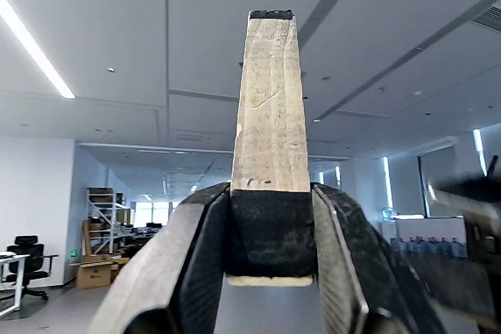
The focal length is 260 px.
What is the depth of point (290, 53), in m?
0.145
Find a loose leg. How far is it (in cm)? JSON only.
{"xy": [270, 102], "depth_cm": 12.5}
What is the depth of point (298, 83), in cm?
13.2
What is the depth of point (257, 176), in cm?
10.0
